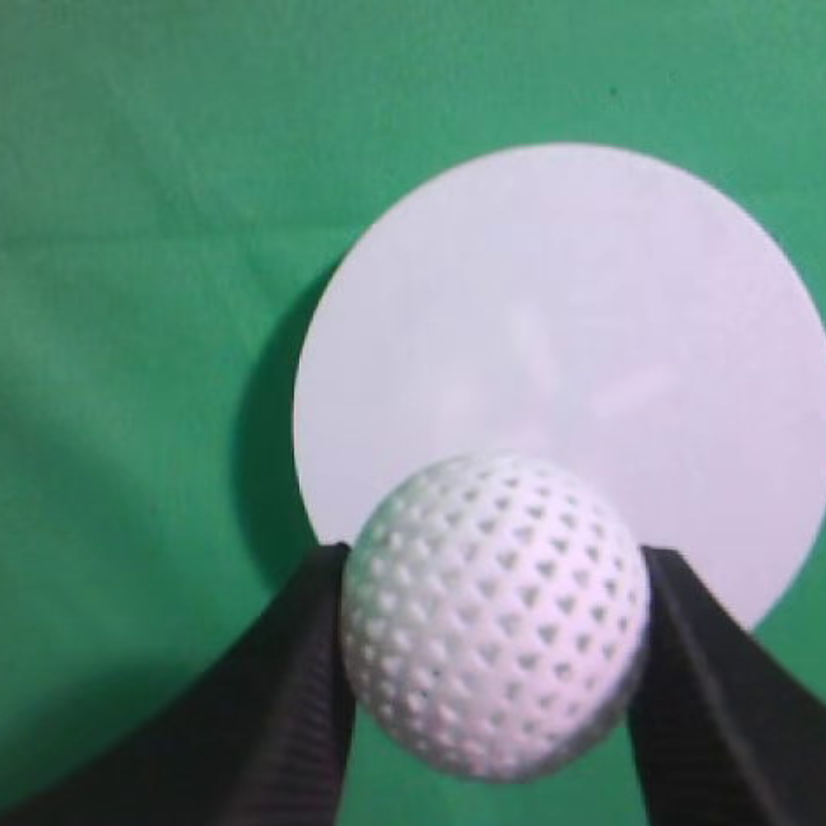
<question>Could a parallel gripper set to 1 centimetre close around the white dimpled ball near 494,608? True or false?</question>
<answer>False</answer>
